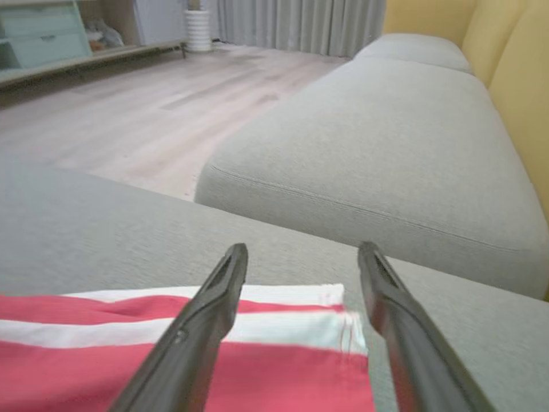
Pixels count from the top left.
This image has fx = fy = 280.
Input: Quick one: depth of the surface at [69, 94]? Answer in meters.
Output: 1.90m.
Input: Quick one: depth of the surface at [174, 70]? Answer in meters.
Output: 2.40m.
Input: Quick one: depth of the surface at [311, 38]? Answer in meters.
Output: 3.21m.
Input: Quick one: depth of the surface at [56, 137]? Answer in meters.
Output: 1.39m.
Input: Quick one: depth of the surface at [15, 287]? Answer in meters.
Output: 0.21m.
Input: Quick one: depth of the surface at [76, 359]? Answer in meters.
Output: 0.15m.
